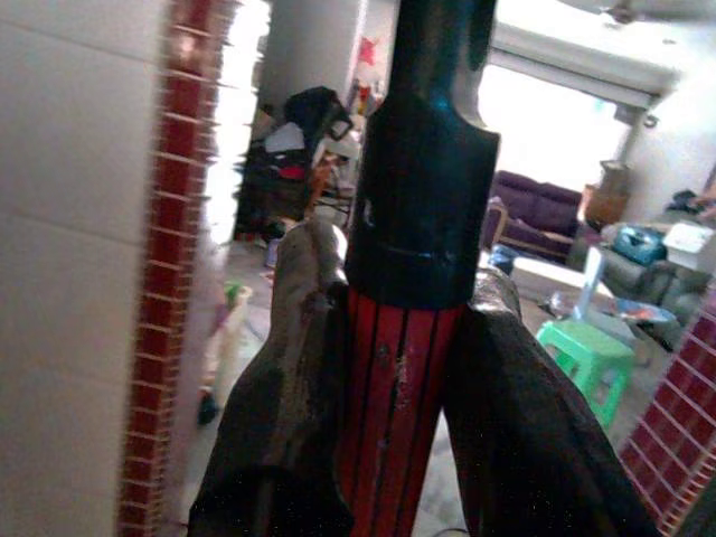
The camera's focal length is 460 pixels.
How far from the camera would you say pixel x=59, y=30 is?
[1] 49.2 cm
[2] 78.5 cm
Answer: 1
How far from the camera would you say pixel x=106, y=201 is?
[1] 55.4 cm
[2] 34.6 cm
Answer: 1
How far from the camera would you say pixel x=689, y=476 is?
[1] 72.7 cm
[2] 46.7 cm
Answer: 1
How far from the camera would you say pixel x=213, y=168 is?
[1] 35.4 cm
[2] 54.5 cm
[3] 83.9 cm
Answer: 2
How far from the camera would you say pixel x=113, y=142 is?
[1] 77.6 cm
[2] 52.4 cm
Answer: 2
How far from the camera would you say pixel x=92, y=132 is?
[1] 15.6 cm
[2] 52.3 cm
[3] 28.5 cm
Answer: 2
